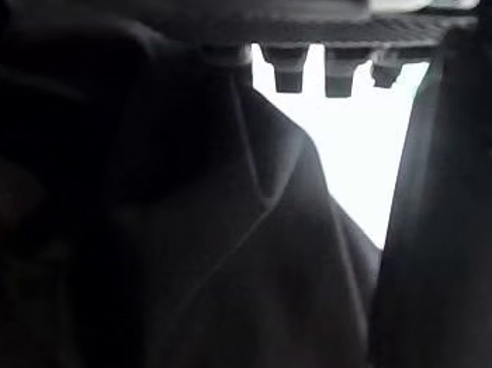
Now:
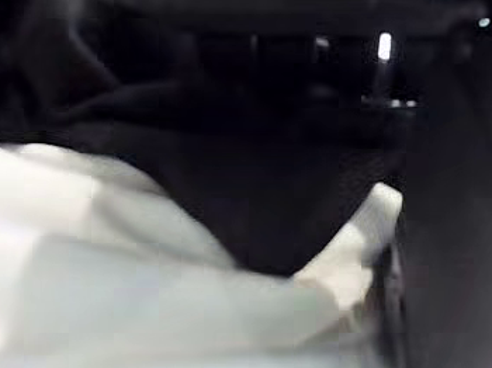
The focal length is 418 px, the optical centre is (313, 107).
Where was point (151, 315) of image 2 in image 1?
out of view
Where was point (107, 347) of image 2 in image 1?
out of view
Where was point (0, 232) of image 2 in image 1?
out of view
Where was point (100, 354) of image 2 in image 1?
out of view
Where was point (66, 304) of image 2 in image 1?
out of view
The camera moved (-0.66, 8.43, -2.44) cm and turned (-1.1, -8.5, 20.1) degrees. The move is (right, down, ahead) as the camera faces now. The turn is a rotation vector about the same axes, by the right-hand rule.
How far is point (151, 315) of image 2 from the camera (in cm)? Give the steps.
Same point in image 1: out of view, so can't triangulate
Estimated depth ≈ 11.7 cm
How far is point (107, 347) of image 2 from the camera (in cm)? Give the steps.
Same point in image 1: out of view, so can't triangulate
Estimated depth ≈ 11.4 cm
